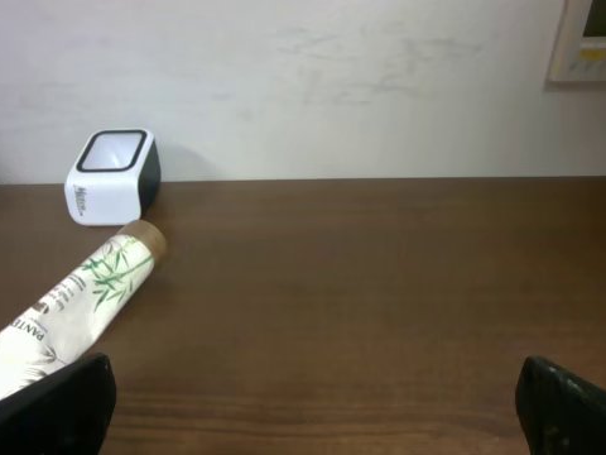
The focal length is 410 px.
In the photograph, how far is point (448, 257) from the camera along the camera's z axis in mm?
438

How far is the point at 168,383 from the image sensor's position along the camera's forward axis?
0.998 ft

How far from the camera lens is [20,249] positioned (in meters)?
0.47

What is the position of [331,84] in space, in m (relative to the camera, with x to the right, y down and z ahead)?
(0.040, -0.198, 0.565)

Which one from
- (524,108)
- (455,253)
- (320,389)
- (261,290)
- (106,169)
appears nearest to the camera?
(320,389)

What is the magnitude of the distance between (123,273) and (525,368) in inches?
13.37

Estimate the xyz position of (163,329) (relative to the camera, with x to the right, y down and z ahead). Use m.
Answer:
(-0.120, 0.087, 0.354)

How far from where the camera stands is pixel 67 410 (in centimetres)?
7.9

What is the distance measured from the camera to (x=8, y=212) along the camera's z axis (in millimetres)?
558

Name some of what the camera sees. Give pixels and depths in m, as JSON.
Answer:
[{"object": "scanner", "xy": [111, 175], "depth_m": 0.499}, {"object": "tube", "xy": [39, 322], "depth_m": 0.295}]

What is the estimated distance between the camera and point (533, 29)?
0.53m

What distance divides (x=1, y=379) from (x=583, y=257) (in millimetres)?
530

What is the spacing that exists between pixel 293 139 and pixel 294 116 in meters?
0.03

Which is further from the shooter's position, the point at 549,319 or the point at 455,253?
the point at 455,253

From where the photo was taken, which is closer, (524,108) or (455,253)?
(455,253)

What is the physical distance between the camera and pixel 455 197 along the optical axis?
1.860ft

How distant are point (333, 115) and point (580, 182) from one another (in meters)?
0.38

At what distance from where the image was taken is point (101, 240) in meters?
0.49
